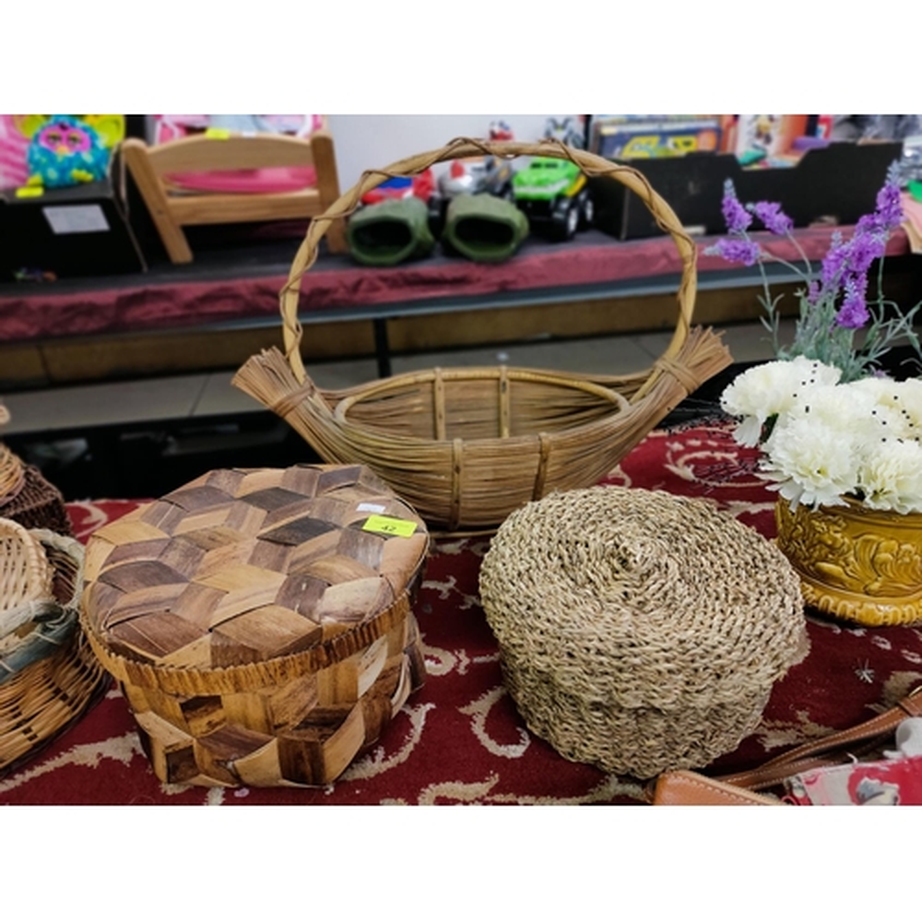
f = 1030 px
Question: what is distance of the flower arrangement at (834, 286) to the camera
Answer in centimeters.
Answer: about 84.5 centimeters

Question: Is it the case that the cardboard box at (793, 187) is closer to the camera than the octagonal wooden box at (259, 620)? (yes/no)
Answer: no

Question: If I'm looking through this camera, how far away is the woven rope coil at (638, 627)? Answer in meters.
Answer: about 0.678 meters

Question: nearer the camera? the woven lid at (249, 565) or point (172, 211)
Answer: the woven lid at (249, 565)

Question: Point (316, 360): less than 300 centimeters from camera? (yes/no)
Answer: yes

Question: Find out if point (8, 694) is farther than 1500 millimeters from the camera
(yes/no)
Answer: no

